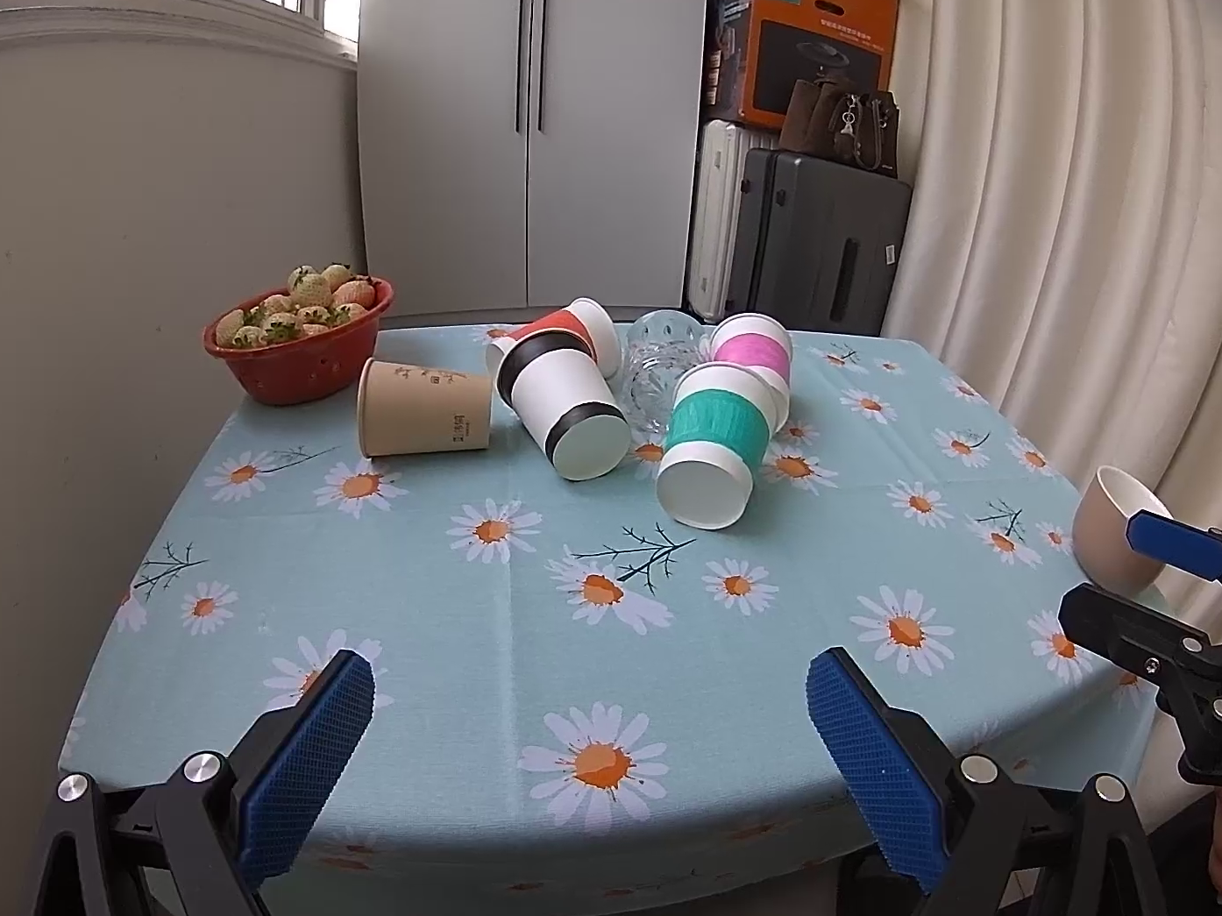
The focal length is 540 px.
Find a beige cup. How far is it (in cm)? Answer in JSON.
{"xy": [408, 407], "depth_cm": 33.1}
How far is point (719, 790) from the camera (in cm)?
19.9
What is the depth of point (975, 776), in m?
0.06
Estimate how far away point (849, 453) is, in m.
0.40
